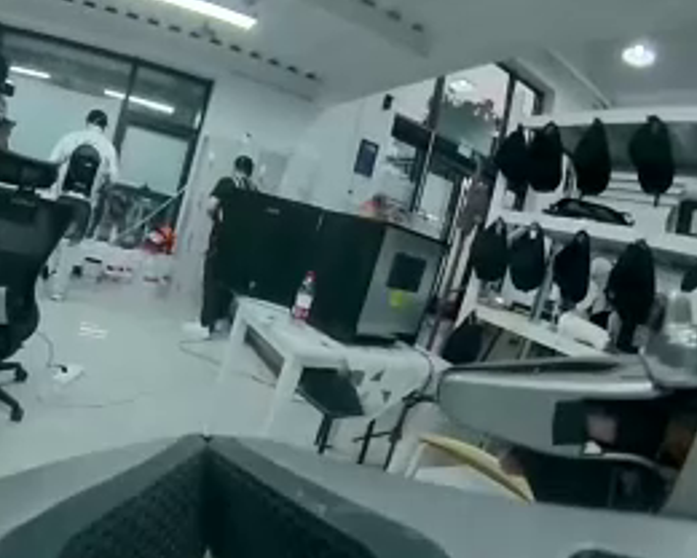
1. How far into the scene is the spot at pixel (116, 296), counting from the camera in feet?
10.9 feet
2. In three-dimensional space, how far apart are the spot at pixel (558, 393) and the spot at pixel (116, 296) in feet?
12.6 feet
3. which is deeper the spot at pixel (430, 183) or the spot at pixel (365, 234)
the spot at pixel (430, 183)
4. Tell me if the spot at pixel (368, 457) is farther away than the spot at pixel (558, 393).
yes
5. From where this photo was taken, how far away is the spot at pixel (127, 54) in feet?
11.6 feet
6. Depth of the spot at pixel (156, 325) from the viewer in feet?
9.8 feet
